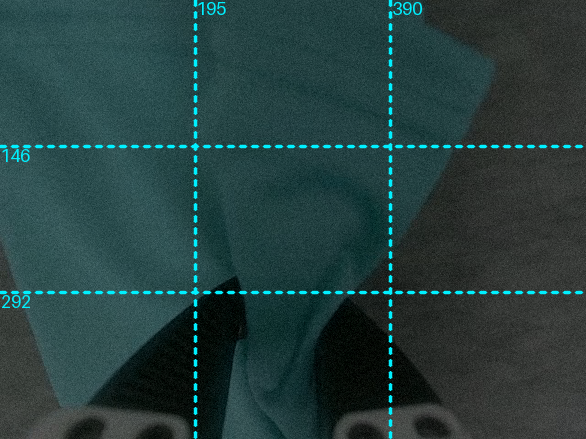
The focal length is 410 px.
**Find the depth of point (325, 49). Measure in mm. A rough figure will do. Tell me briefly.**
121 mm, roughly.

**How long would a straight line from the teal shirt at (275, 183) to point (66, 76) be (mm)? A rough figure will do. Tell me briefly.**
Just about 76 mm.

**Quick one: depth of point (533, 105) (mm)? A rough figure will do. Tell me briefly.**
About 130 mm from the camera.

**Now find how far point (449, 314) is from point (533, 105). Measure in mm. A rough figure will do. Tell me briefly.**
About 81 mm, straight-line.

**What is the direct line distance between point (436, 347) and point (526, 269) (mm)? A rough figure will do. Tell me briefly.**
About 47 mm, straight-line.

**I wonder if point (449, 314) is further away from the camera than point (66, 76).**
Yep

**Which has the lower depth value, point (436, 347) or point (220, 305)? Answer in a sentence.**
Point (220, 305) is nearer.

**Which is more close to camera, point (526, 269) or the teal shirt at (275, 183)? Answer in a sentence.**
That would be the teal shirt at (275, 183).

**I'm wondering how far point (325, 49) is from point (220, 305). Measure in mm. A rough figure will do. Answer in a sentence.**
The distance is about 80 mm.

